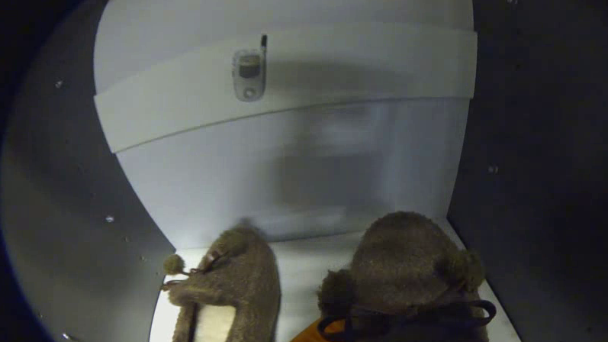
Farther one, point [247, 319] or the white shoe cabinet seen at [297, 165]?
Options: point [247, 319] | the white shoe cabinet seen at [297, 165]
the white shoe cabinet seen at [297, 165]
What depth would a depth sensor at the camera report for point [358, 25]?
Options: 5.8 inches | 3.7 inches
5.8 inches
Which is farther out, point [528, 255] or point [163, 155]?
Options: point [163, 155] | point [528, 255]
point [163, 155]
Taking point [545, 326] as the reference, how far behind it is point [258, 167] in depth?
Options: 1.7 inches | 5.8 inches | 3.2 inches
5.8 inches
What's the depth of point [283, 272] in this frame?
Options: 9.2 inches | 4.2 inches | 1.9 inches
9.2 inches
Judging from the image, how far is the white shoe cabinet seen at [297, 165] from point [163, 155]?
Options: 5.2 inches | 2.6 inches | 3.6 inches | 7.3 inches
5.2 inches
Next, the distance between point [283, 272] and point [258, 167].
Options: 4.8 inches | 10.1 inches | 21.4 inches
4.8 inches
